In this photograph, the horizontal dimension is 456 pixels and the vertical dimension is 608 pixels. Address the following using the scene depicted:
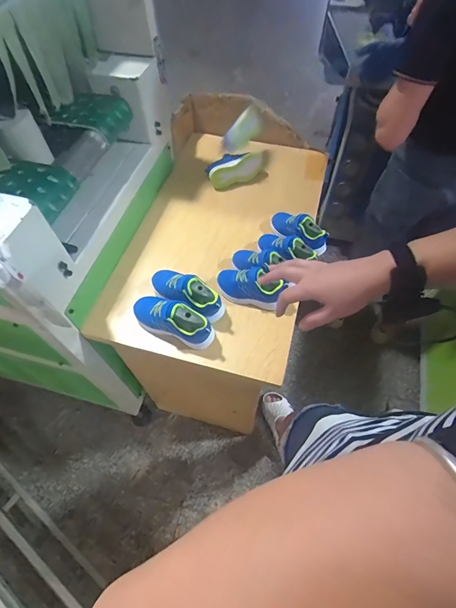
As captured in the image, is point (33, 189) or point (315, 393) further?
point (315, 393)

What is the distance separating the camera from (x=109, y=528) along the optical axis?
115.3 cm

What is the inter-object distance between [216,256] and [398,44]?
0.62 meters

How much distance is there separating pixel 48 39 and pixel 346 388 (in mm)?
1444

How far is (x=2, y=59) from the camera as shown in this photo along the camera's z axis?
62.0 centimetres

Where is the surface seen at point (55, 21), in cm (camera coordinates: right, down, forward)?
(-35.8, -58.7, 69.7)

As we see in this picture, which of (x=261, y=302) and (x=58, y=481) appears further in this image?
(x=58, y=481)

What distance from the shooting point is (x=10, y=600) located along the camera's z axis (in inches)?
40.44

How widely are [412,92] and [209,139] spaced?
24.19 inches

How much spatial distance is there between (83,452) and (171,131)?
119.0 centimetres

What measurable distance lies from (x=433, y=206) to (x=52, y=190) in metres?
0.91

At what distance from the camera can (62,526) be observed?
1147 mm

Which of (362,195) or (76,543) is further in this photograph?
(362,195)

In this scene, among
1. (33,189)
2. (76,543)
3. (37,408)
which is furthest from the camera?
(37,408)

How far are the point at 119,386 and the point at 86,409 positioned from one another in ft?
1.34

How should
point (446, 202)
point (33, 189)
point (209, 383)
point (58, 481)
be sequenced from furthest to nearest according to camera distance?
1. point (58, 481)
2. point (209, 383)
3. point (446, 202)
4. point (33, 189)

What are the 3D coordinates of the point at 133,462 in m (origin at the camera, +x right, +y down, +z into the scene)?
(-0.360, 0.601, 1.273)

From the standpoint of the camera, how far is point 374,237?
107.7cm

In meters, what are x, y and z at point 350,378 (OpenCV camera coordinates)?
(0.513, 0.314, 1.410)

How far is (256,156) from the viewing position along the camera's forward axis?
1.00 meters

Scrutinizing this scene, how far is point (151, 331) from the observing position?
29.71 inches

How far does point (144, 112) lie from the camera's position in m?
0.85

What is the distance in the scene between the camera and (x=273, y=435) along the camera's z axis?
1286 mm
